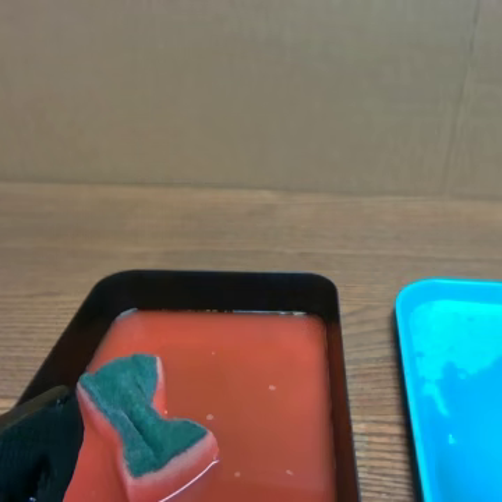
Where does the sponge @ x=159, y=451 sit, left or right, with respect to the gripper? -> left
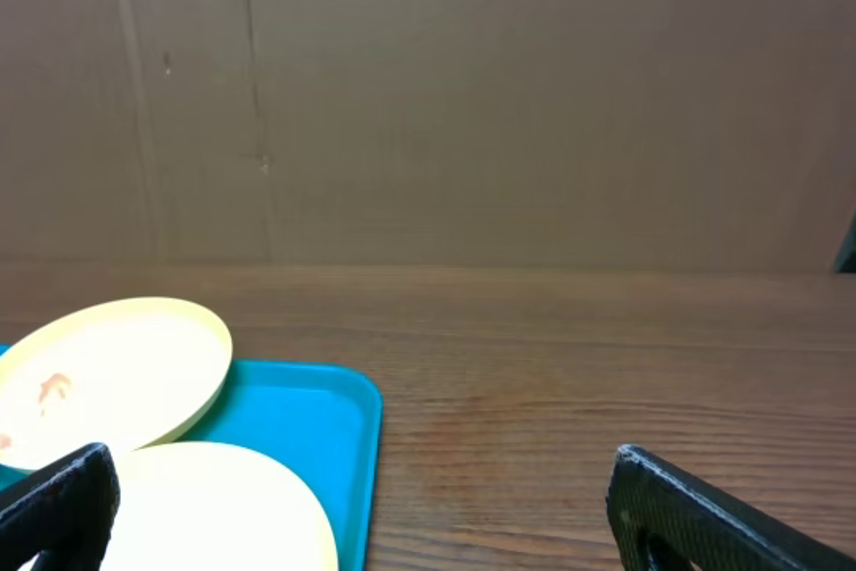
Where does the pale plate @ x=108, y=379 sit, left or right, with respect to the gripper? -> left
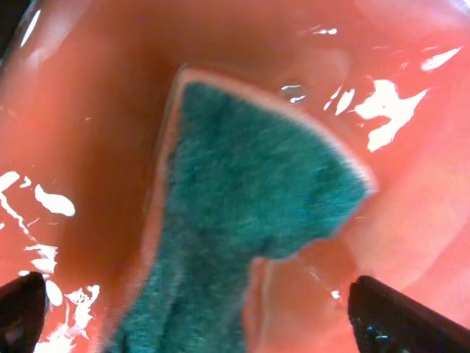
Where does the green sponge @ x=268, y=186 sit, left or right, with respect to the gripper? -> right
